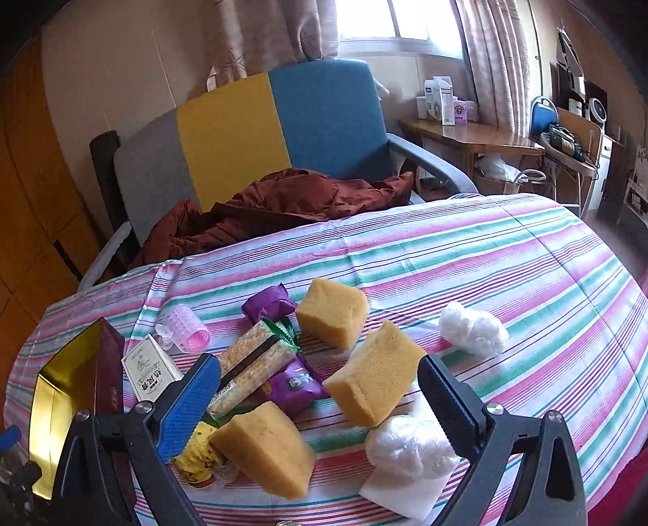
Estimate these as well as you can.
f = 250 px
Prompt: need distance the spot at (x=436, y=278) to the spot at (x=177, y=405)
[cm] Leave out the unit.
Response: 29.8

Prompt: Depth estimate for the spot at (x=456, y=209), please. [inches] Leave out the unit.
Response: 15.3

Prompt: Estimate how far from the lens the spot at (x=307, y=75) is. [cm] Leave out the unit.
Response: 65.8

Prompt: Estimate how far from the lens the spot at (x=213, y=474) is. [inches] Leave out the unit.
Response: 5.2

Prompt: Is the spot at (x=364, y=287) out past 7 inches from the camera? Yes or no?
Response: Yes

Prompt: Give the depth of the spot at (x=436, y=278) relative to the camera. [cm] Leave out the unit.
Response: 28.8

